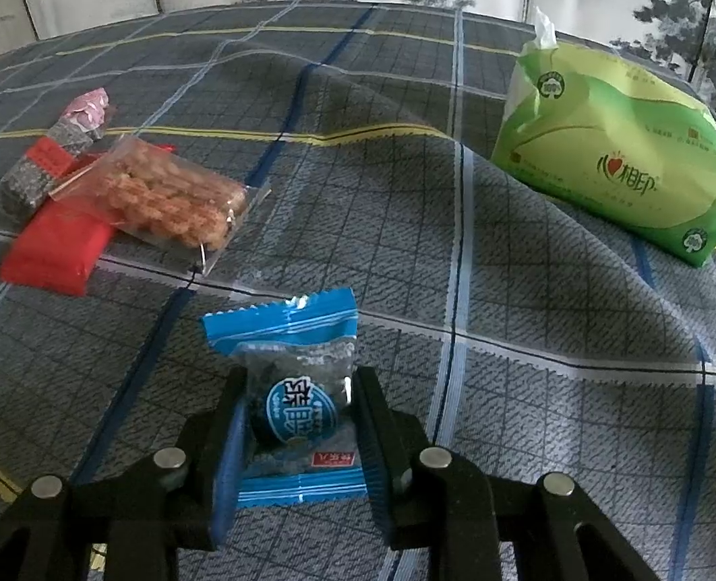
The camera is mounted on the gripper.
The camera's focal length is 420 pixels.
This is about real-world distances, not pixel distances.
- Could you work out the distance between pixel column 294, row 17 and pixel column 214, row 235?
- about 39.4 cm
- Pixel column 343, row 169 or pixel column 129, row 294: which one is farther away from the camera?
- pixel column 343, row 169
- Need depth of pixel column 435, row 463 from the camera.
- about 7.6 cm
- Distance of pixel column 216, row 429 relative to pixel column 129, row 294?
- about 11.1 cm
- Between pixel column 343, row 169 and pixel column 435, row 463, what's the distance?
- about 16.8 cm
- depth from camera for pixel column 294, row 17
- about 41.8 cm
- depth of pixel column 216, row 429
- about 8.0 cm
